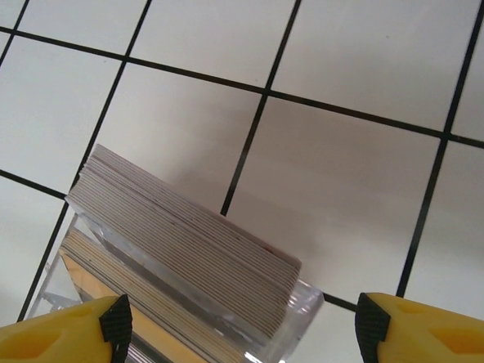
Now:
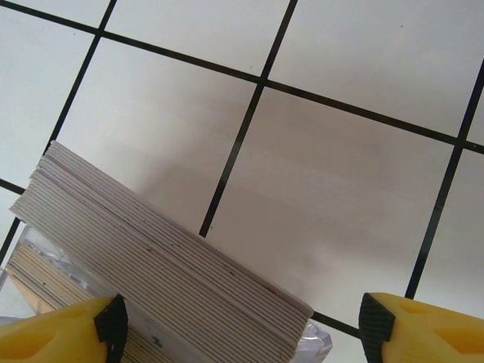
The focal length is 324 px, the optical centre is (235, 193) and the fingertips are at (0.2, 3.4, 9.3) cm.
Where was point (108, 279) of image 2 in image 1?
[142, 247]
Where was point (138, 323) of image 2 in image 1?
[164, 281]
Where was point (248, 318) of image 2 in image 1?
[250, 272]
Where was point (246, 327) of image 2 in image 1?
[249, 279]
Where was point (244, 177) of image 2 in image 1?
[250, 183]
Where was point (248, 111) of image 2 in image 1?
[254, 120]
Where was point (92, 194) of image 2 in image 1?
[129, 183]
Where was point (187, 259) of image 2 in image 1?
[203, 229]
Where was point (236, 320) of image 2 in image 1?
[241, 273]
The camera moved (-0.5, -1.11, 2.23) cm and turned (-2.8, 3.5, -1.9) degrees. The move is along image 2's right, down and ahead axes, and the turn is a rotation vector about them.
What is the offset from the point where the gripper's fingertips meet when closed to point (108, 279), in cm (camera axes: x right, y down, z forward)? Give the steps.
Match in image 1: (142, 247)
Lens distortion: small
Without the rotation = (142, 247) rotated by (2.8, -3.5, 1.9) degrees = (119, 228)
Disparity in y = 228 - 279 = -51 px
Pixels from centre = 228 - 193 = 35 px
Depth = (focal length * move down - pixels from centre * move ahead) / disparity = (324 * (-1.11) - 35 * 2.23) / (-51) = (-359.64 - 78.05) / (-51) = -437.69 / (-51) = 8.6 cm
Right of the camera = (x - centre x) * depth / focal length = (108 - 235) * 8.6 / 324 = -3.4 cm
Down from the camera = (y - centre y) * depth / focal length = (279 - 193) * 8.6 / 324 = 2.3 cm
Offset = (right, down, depth) - fingertips = (-3.4, 2.3, 8.6) - (0.2, 3.4, 9.3) = (-3.6, -1.1, -0.7) cm
Between the fingers? maybe
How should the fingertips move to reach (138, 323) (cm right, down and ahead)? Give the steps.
Match in image 1: (164, 281)
Lens distortion: small
Without the rotation = (164, 281) rotated by (2.8, -3.5, 1.9) degrees = (141, 263)
Disparity in y = 263 - 323 = -60 px
Pixels from centre = 263 - 193 = 70 px
Depth = (focal length * move down - pixels from centre * move ahead) / disparity = (324 * (-1.11) - 70 * 2.23) / (-60) = (-359.64 - 156.1) / (-60) = -515.74 / (-60) = 8.6 cm
Right of the camera = (x - centre x) * depth / focal length = (138 - 235) * 8.6 / 324 = -2.6 cm
Down from the camera = (y - centre y) * depth / focal length = (323 - 193) * 8.6 / 324 = 3.5 cm
Offset = (right, down, depth) - fingertips = (-2.6, 3.5, 8.6) - (0.2, 3.4, 9.3) = (-2.8, 0.1, -0.7) cm
Between the fingers? maybe
